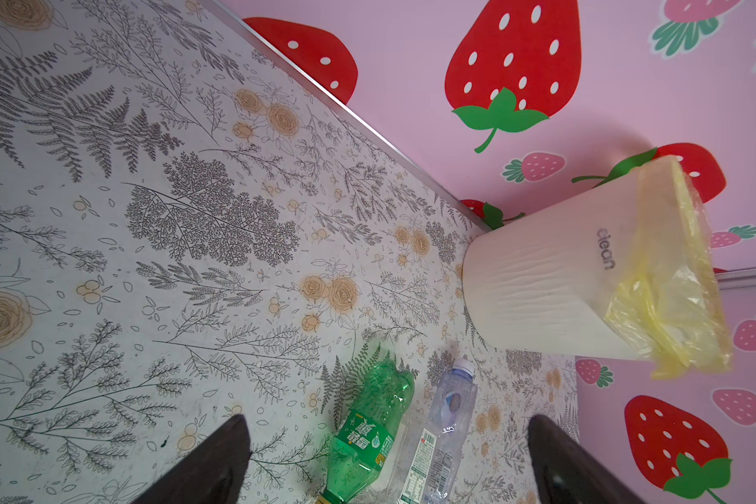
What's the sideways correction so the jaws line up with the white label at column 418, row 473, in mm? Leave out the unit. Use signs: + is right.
34

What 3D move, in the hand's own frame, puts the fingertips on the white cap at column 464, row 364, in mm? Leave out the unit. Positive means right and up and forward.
116, -236, 269

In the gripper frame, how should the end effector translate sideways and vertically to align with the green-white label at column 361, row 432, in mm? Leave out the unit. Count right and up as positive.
-28, -191

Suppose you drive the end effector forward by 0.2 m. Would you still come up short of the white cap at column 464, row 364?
yep

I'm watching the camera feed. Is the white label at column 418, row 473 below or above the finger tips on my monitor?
below

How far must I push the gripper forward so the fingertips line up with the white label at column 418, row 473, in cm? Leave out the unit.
13

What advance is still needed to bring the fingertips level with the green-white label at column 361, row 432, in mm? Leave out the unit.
135

